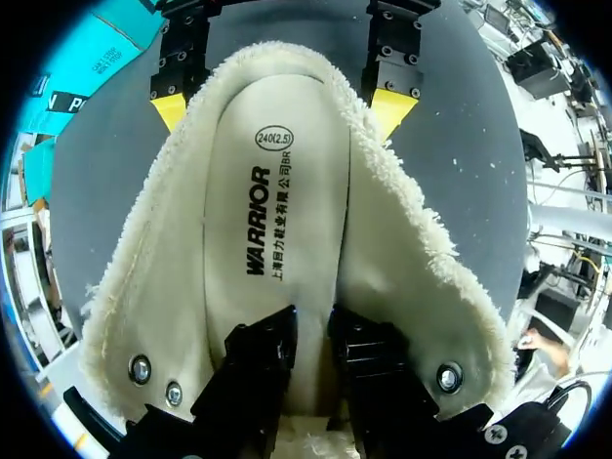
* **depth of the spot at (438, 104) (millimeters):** 100
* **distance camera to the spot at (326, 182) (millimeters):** 86
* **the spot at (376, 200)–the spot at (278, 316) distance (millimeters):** 64
